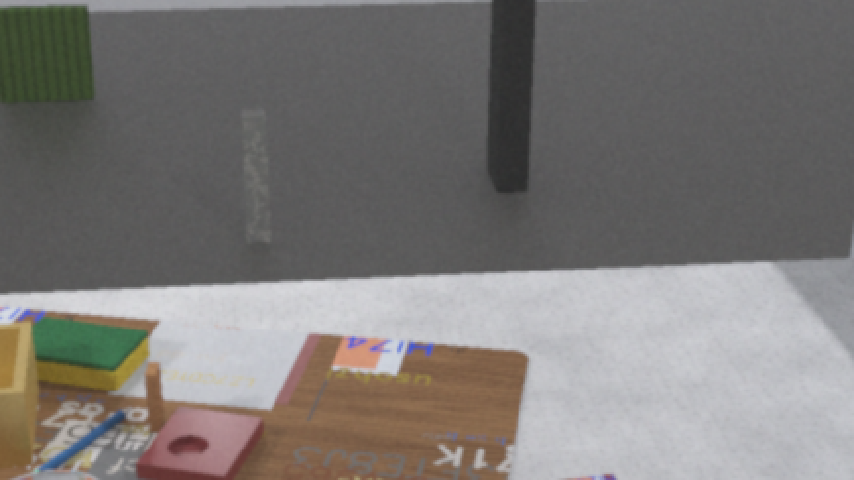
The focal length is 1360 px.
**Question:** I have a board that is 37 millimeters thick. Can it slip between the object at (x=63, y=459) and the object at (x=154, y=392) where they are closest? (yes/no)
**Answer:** no

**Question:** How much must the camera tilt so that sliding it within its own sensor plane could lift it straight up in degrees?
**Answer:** 24 degrees

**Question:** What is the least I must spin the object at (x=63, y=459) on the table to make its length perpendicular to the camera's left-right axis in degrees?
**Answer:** 27 degrees

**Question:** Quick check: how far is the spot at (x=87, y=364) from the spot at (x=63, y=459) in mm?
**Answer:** 113 millimeters

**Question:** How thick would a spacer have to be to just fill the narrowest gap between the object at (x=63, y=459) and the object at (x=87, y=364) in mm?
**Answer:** 35 millimeters

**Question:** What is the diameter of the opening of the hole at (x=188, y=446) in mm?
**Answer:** 30 millimeters

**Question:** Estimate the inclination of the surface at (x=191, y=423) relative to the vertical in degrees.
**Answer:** 90 degrees

